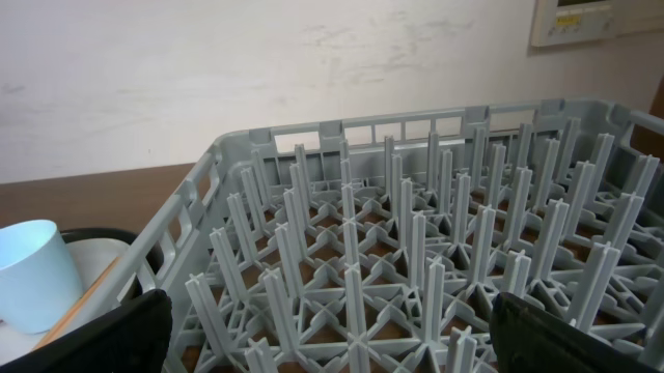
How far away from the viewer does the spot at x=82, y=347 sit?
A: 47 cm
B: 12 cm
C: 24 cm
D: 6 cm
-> D: 6 cm
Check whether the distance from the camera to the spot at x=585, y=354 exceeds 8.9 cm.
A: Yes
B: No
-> B: No
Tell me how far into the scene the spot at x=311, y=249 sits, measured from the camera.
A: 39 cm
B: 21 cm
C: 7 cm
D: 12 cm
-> A: 39 cm
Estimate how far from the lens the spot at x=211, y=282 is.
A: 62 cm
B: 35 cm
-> B: 35 cm
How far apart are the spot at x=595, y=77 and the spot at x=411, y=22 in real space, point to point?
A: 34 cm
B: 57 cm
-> A: 34 cm
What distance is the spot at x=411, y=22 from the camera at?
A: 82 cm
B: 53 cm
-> B: 53 cm
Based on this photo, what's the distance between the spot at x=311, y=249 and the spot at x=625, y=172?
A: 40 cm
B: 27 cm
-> A: 40 cm
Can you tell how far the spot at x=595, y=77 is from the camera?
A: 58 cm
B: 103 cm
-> A: 58 cm
